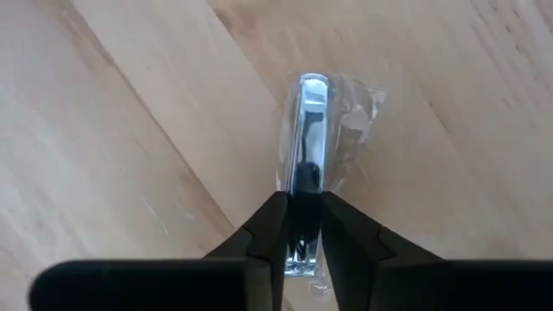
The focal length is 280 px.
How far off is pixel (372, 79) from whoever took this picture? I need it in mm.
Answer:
The z-distance from the camera to pixel (372, 79) is 111 millimetres.
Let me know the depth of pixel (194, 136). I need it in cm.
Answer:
The camera sees pixel (194, 136) at a depth of 12.1 centimetres.
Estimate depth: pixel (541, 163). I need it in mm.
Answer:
The range from the camera to pixel (541, 163) is 110 millimetres.
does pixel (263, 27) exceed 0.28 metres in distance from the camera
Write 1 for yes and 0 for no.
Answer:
0
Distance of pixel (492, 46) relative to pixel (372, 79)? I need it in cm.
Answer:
The real-world distance between pixel (372, 79) and pixel (492, 46) is approximately 4.6 centimetres.
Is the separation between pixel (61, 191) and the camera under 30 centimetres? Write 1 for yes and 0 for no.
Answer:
1
